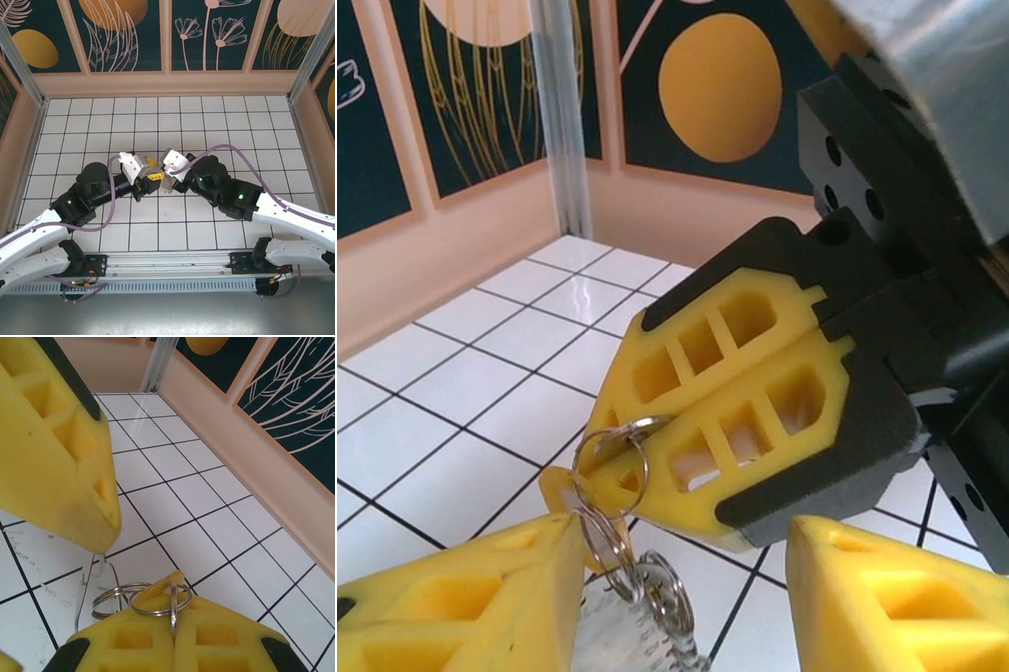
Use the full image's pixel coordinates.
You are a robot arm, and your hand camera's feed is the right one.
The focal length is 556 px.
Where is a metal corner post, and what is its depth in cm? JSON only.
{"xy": [567, 112], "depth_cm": 82.7}
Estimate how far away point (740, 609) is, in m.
0.38
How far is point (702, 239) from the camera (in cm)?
83.5
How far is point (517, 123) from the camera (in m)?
0.79
